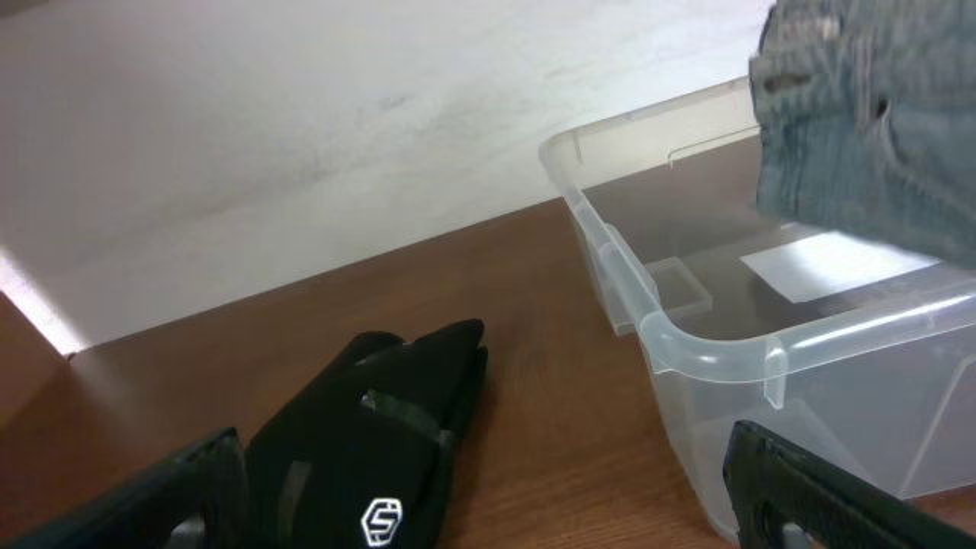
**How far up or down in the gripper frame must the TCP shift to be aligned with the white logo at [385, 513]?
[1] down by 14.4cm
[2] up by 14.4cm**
1

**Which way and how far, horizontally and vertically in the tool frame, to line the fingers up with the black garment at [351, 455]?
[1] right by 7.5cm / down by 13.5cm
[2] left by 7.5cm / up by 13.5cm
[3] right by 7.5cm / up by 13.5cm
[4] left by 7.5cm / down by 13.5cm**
4

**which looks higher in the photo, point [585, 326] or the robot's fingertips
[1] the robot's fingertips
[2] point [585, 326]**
2

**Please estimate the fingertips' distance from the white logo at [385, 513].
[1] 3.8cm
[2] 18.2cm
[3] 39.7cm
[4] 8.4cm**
2

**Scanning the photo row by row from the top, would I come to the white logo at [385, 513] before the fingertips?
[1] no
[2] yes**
1

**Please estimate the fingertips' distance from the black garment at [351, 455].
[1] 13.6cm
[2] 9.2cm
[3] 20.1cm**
3

